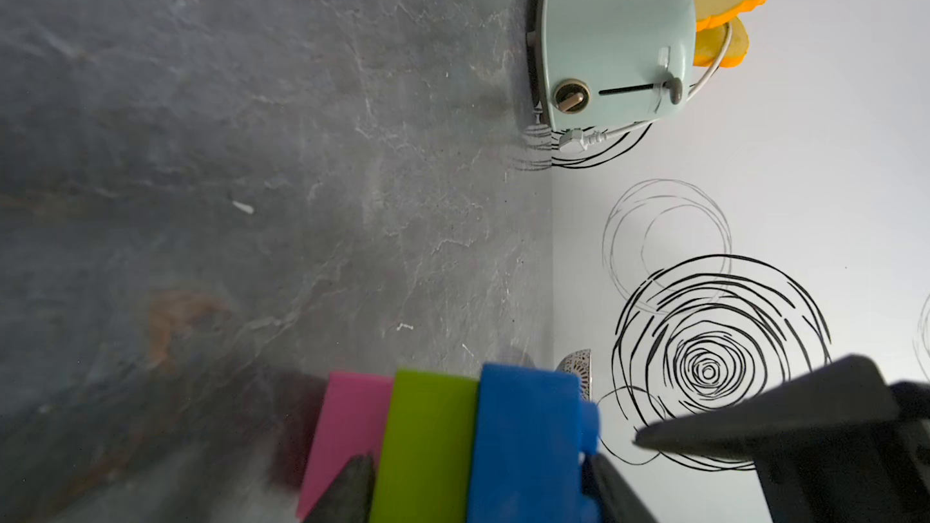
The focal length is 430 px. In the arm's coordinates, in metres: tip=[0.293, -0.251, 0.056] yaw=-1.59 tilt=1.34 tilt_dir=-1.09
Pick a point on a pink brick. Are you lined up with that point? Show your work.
Pink brick: pixel (348, 425)
Where the gripper would land if it went straight down: (321, 449)
Error right in the picture: about 0.001 m
Error up in the picture: about 0.006 m
Picture right, in the arm's axes = (cos(yaw), sin(yaw)) = (cos(-1.59), sin(-1.59)) = (-0.019, -1.000)
Picture up, in the arm's axes = (-sin(yaw), cos(yaw)) = (1.000, -0.019)
Move = error right * picture right + error up * picture up = 0.001 * (-0.019, -1.000) + 0.006 * (1.000, -0.019) = (0.006, -0.001) m
Goal = tip + move = (0.293, -0.251) + (0.006, -0.001) = (0.299, -0.252) m
Length of the move = sqrt(0.006^2 + (-0.001)^2) = 0.006 m
Lined up (within 0.02 m)? 0.006 < 0.02, so yes
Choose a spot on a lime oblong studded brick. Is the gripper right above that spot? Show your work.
Lime oblong studded brick: pixel (434, 404)
Where the gripper would land if it went straight down: (321, 449)
Error right in the picture: about -0.009 m (measured in the arm's xy plane; from this camera angle, the point appears right of the landing spot)
Error up in the picture: about 0.017 m
Picture right, in the arm's axes = (cos(yaw), sin(yaw)) = (cos(-1.59), sin(-1.59)) = (-0.019, -1.000)
Picture up, in the arm's axes = (-sin(yaw), cos(yaw)) = (1.000, -0.019)
Move = error right * picture right + error up * picture up = -0.009 * (-0.019, -1.000) + 0.017 * (1.000, -0.019) = (0.017, 0.009) m
Goal = tip + move = (0.293, -0.251) + (0.017, 0.009) = (0.310, -0.242) m
Length of the move = sqrt(0.017^2 + 0.009^2) = 0.019 m
Lined up (within 0.02 m)? 0.019 < 0.02, so yes
